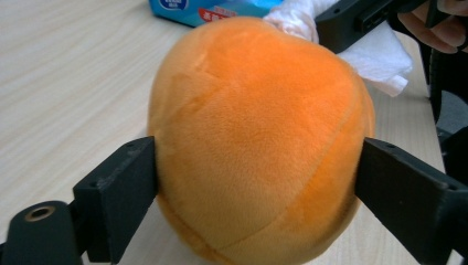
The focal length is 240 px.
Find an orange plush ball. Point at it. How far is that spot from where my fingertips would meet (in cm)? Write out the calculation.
Where the fingertips would meet: pixel (254, 148), depth ≈ 11.4 cm
Orange plush ball: pixel (259, 137), depth ≈ 7.5 cm
Ahead = object depth − fingertip depth = 7.5 − 11.4 = -3.9 cm
Right of the fingertips ≈ -0.1 cm
Down from the fingertips ≈ -0.6 cm
Straight-line distance = √(ahead² + right² + down²) = √((-3.9)² + (-0.1)² + (-0.6)²) = 3.9 cm
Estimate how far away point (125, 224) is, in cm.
6.9
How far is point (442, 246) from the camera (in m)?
0.062
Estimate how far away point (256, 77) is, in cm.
7.8
